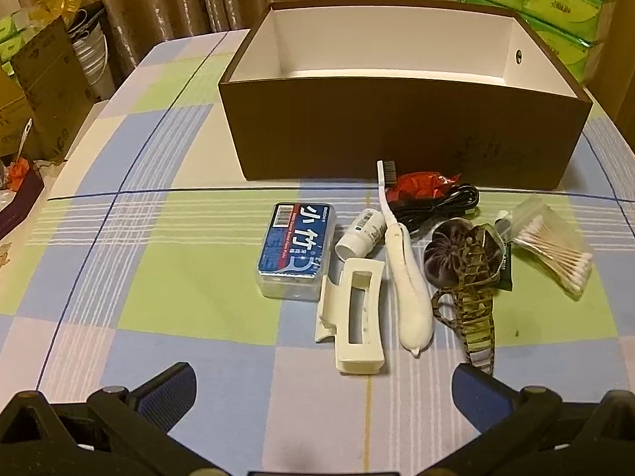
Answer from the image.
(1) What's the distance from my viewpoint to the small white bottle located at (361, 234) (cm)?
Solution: approximately 32.6 cm
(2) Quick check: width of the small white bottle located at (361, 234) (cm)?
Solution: approximately 2.8 cm
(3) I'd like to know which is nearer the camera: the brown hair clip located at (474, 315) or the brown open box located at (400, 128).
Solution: the brown hair clip
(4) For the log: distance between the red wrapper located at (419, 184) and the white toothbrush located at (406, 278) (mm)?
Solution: approximately 95 mm
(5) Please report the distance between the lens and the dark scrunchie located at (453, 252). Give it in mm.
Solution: approximately 290 mm
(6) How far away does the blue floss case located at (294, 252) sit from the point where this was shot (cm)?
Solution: approximately 31.6 cm
